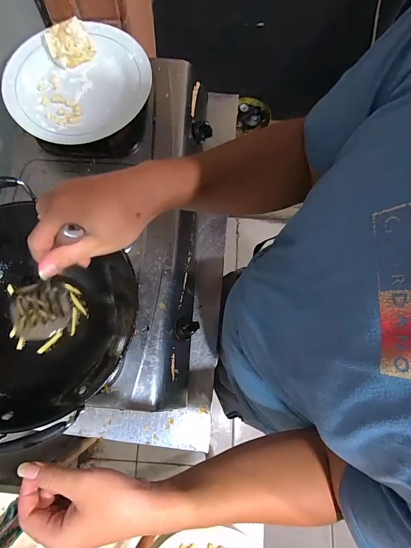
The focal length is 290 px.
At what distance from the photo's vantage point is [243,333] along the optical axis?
1.286 ft

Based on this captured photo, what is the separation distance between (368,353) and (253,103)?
1.25 metres

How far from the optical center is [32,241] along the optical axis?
0.853ft

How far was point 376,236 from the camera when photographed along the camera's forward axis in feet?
0.68

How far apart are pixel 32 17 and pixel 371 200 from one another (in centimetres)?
90.6

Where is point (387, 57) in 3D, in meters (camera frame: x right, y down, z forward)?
(0.131, -0.155, 0.244)

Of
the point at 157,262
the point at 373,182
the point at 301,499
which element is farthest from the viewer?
the point at 157,262

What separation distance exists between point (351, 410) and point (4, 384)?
0.44 m

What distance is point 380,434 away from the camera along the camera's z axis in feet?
0.64

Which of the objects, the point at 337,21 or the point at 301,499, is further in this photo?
the point at 337,21

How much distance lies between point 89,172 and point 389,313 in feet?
1.78

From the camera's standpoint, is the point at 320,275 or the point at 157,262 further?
the point at 157,262

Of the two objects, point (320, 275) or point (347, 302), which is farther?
point (320, 275)

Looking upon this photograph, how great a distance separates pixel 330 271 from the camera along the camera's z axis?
0.24 meters

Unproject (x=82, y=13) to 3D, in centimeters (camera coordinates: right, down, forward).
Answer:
(-30.7, -62.7, 76.2)

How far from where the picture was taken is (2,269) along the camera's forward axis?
0.44 m

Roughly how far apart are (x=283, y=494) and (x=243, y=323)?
19.0 cm

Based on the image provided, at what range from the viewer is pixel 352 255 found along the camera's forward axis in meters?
0.22

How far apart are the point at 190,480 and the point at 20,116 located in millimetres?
611

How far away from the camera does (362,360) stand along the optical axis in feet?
0.68

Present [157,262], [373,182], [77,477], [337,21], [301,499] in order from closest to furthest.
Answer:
[373,182], [77,477], [301,499], [157,262], [337,21]

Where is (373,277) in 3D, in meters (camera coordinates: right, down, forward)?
(0.110, 0.005, 0.205)

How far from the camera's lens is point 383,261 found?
0.20m
